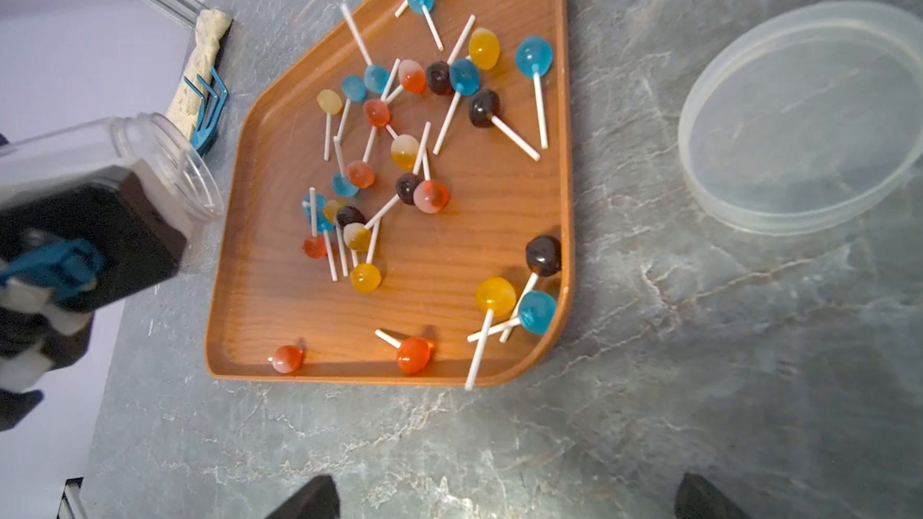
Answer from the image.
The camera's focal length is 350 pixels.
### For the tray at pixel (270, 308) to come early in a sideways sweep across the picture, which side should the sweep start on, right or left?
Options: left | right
left

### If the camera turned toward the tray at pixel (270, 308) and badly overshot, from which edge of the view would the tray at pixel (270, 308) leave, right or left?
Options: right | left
right

